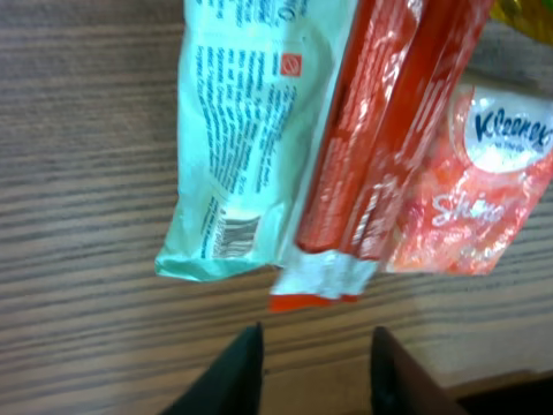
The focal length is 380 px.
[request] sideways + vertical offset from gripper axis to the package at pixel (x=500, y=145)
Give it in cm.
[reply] 5.9 cm right and 3.9 cm up
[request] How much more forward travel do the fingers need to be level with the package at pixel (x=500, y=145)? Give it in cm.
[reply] 4.6 cm
